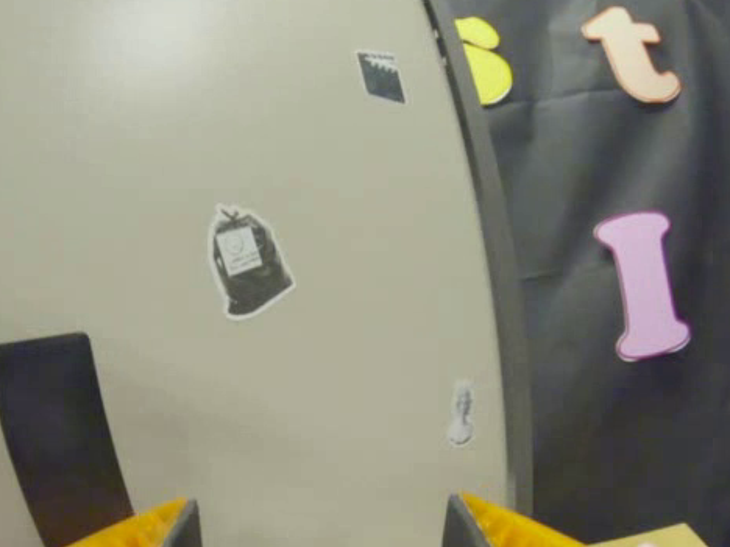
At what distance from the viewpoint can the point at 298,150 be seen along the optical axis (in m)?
0.232

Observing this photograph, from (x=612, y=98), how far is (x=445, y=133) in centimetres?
69.8

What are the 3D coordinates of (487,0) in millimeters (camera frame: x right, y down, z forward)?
(276, -667, 905)

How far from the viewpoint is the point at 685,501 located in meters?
0.708

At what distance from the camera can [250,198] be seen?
0.682ft

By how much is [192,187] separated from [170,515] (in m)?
0.136

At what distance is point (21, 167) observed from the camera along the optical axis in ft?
0.431

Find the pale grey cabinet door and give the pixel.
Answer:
(206, 332)

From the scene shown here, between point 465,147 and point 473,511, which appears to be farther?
point 465,147

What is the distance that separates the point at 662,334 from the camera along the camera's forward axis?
759 millimetres

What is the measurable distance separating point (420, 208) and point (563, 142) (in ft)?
2.217

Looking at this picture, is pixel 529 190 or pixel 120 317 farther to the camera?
pixel 529 190

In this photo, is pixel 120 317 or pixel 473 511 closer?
pixel 473 511

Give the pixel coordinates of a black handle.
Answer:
(55,427)

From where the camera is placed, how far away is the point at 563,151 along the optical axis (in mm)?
839

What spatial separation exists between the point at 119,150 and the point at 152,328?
75mm

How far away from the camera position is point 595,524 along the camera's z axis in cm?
74.6

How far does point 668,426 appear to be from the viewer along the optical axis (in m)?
0.736

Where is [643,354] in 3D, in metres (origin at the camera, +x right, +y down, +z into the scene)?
(0.488, 0.147, 0.764)
